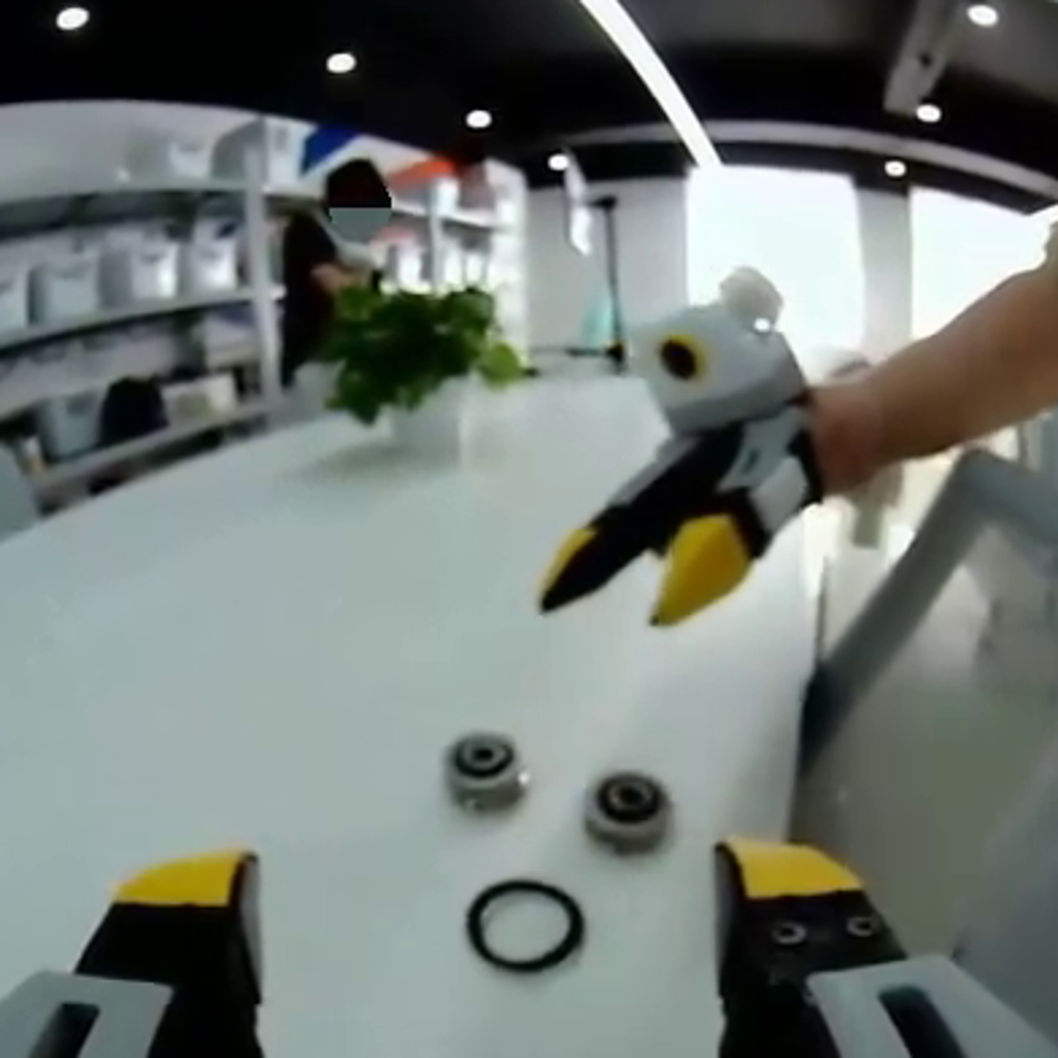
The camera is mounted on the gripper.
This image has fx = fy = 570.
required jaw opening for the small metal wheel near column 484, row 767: 39 mm
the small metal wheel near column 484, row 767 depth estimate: 272 mm
